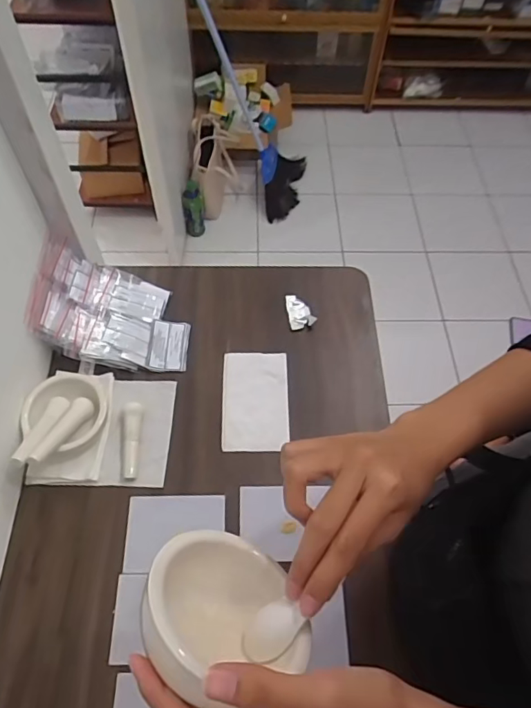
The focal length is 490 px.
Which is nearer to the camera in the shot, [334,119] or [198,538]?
[198,538]

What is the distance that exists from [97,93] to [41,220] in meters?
1.076

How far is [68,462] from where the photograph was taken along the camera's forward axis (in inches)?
23.49

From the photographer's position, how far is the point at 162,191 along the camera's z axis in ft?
5.453

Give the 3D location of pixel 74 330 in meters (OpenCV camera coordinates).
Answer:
(-0.251, -0.031, 0.650)

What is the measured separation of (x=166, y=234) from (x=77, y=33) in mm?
646

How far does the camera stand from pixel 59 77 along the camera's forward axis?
1.423 meters

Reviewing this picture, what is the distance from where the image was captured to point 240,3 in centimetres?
189.7

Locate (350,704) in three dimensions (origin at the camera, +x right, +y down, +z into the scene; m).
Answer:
(0.039, 0.162, 0.230)

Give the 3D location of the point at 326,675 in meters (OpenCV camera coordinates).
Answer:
(0.029, 0.155, 0.238)

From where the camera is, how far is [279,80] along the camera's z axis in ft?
6.836

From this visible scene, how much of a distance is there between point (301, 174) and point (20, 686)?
1.928 meters

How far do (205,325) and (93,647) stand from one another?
399mm

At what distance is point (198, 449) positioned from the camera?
61.9cm

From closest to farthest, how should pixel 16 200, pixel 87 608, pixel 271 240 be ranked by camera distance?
pixel 87 608 < pixel 16 200 < pixel 271 240

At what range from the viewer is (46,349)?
0.648 m

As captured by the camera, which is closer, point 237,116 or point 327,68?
point 237,116

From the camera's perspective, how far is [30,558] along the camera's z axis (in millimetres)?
544

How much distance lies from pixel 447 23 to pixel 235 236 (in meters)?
1.249

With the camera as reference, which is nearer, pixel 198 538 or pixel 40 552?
pixel 198 538

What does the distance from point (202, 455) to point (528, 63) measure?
2.289m

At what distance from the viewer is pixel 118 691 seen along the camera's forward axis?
1.611ft

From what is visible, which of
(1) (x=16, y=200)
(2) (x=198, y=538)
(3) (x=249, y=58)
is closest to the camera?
(2) (x=198, y=538)
